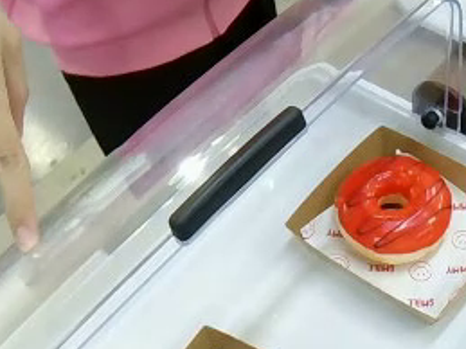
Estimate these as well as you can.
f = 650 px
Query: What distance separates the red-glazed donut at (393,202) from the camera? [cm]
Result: 51.1cm.
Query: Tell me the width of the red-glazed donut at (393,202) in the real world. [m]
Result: 0.088m.
